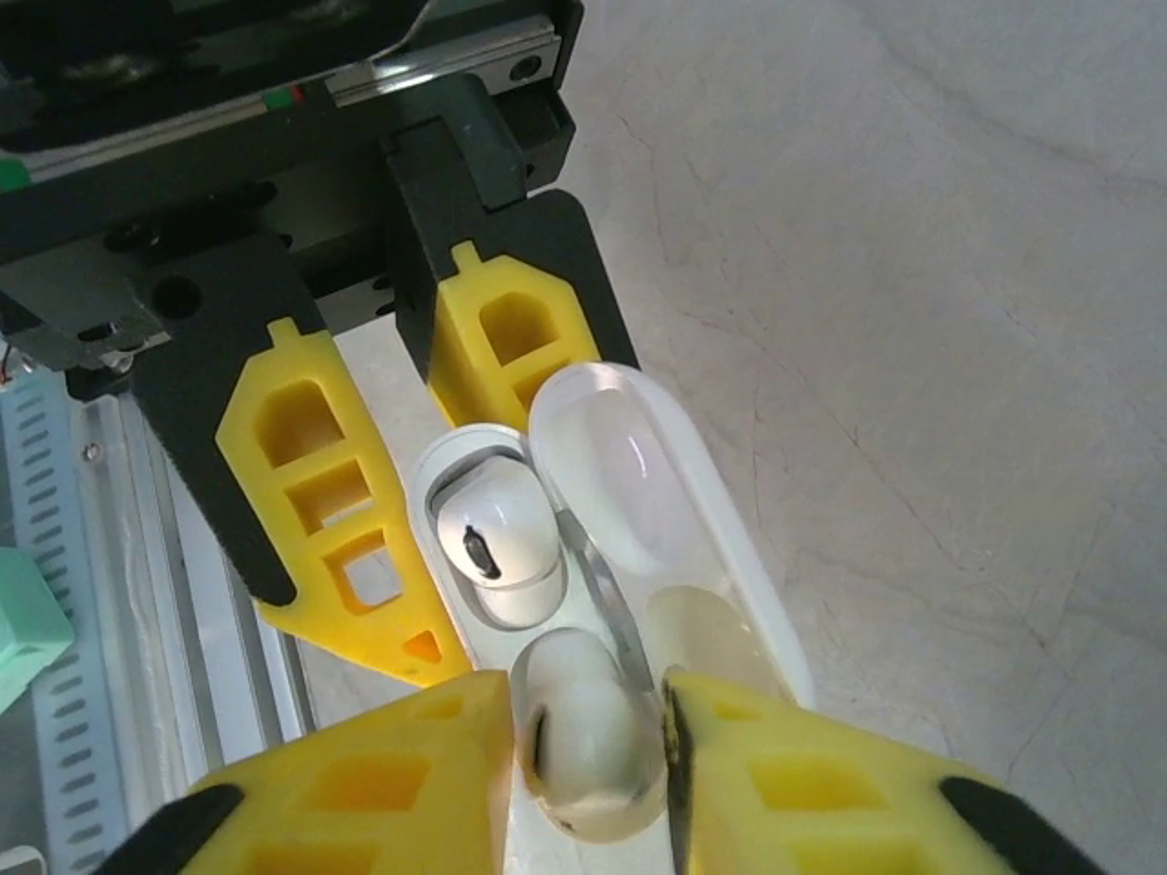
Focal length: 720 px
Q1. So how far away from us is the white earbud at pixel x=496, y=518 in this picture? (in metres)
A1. about 0.091 metres

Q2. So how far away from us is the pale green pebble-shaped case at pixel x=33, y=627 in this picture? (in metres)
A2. about 0.321 metres

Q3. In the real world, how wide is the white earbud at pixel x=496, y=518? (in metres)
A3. about 0.013 metres

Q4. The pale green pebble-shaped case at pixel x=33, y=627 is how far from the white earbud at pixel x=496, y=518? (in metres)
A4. about 0.337 metres

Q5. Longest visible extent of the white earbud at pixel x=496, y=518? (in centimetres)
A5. about 2.1 centimetres

